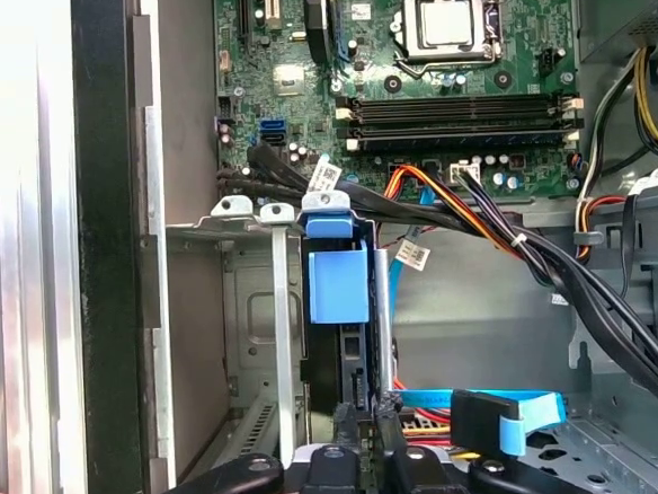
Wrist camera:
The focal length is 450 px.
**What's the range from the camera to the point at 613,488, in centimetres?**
The depth is 20.8 cm.

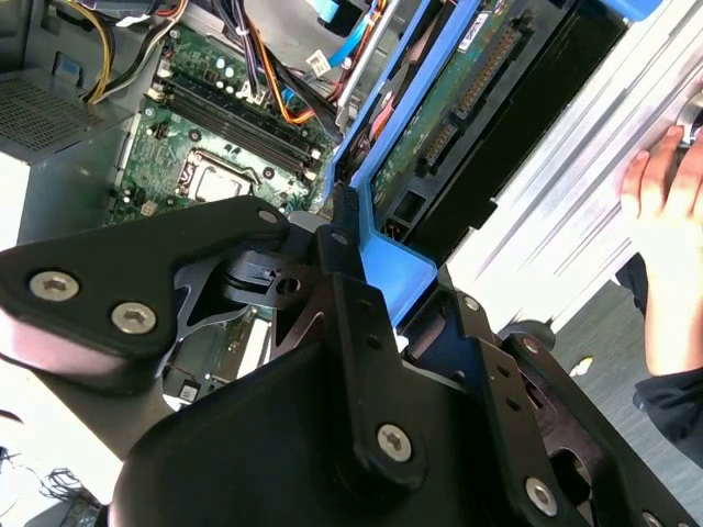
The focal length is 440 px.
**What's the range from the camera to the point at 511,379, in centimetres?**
The depth is 9.2 cm.

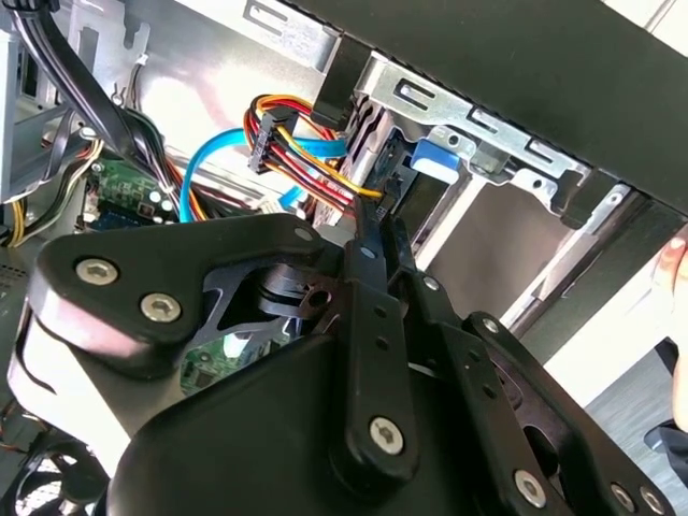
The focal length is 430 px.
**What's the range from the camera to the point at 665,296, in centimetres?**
The depth is 35.8 cm.

